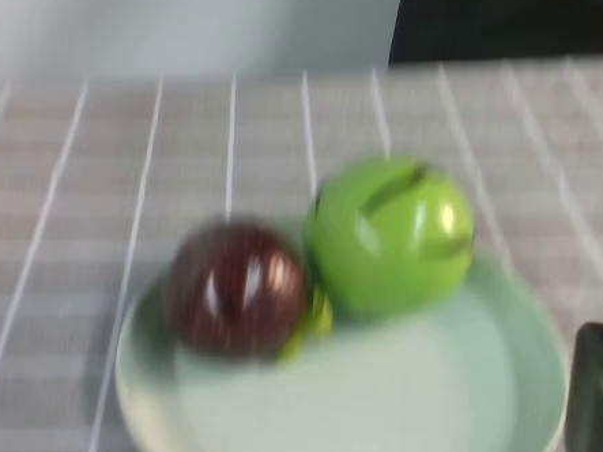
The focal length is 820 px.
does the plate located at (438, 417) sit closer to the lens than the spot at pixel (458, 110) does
Yes
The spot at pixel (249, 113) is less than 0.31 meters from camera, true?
No
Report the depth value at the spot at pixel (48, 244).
About 0.439 meters from the camera.
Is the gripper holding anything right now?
No, nothing visible
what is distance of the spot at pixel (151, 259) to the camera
Estimated at 0.431 meters.
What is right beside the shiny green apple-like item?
A dark red, round fruit-like item
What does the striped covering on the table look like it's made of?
Woven fabric, by its look
